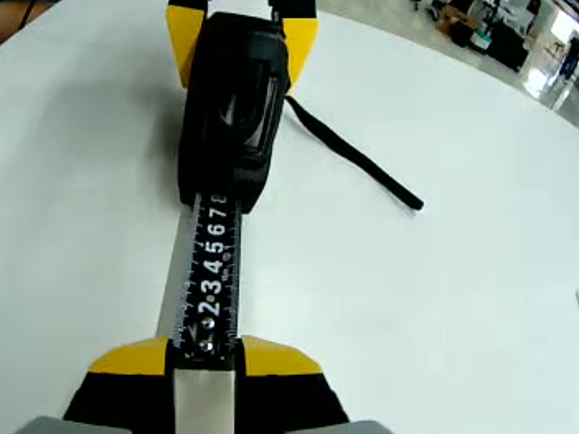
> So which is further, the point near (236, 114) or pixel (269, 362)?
point near (236, 114)
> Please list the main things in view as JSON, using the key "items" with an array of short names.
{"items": ["tape measure", "wrist strap", "table", "gripper jaws"]}
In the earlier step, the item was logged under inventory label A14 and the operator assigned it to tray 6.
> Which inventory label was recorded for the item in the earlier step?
Label A14
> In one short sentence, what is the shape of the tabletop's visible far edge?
The visible far edge of the tabletop is curved.
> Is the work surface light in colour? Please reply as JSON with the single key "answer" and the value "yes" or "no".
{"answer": "yes"}
